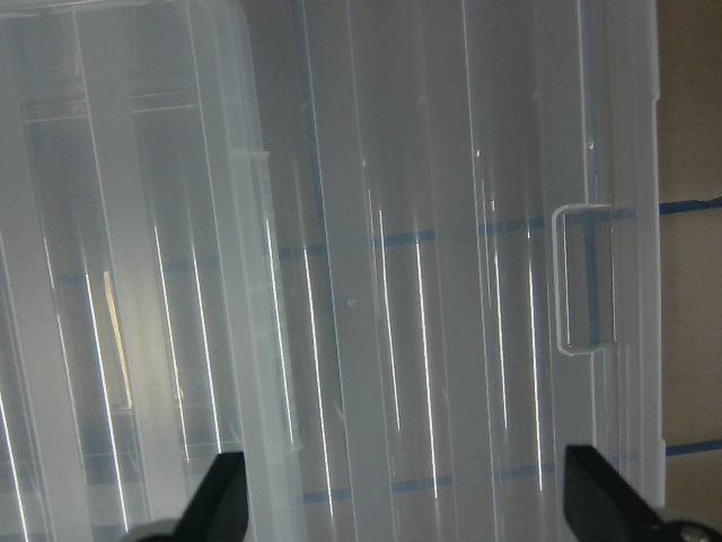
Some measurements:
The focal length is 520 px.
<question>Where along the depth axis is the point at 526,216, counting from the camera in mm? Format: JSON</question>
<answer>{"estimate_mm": 481}</answer>
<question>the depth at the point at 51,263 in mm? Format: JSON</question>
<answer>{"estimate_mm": 467}</answer>
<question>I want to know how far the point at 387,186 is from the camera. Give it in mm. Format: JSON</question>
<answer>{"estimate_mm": 473}</answer>
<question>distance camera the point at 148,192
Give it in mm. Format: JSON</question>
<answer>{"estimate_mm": 461}</answer>
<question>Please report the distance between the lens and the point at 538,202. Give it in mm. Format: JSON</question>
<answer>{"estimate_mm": 480}</answer>
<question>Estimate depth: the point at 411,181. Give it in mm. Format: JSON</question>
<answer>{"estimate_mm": 473}</answer>
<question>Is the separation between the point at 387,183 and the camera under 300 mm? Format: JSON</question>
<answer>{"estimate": false}</answer>
